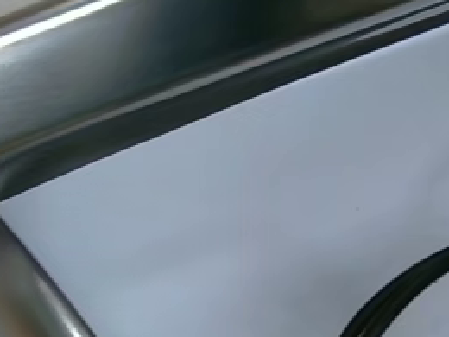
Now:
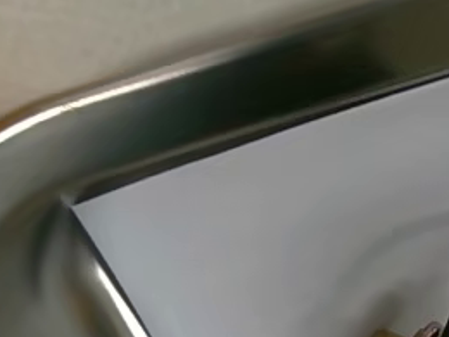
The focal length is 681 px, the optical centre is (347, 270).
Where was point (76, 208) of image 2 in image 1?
out of view
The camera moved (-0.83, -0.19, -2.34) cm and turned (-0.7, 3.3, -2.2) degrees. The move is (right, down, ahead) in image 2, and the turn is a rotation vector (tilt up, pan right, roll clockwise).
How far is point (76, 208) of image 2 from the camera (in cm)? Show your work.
Same point in image 1: out of view, so can't triangulate
Depth by eye ≈ 12.0 cm
